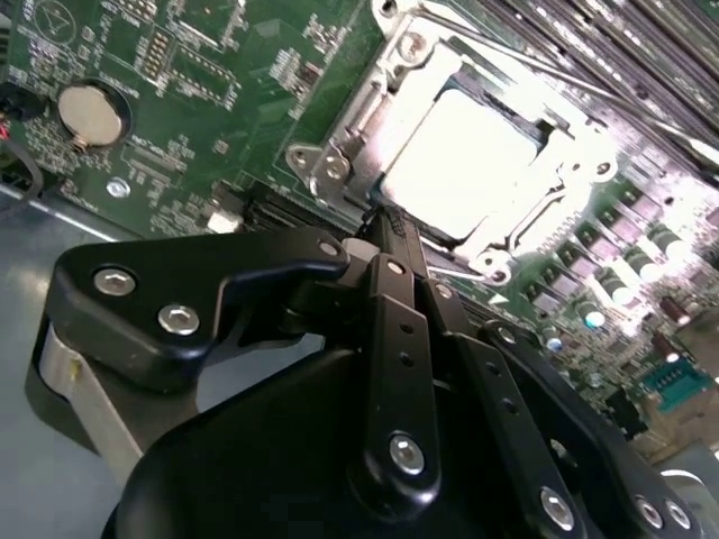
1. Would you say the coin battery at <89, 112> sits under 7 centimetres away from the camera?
no
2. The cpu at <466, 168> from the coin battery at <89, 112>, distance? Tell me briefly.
approx 12.8 centimetres
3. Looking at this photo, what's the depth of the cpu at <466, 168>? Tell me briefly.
Its depth is about 15.3 centimetres.
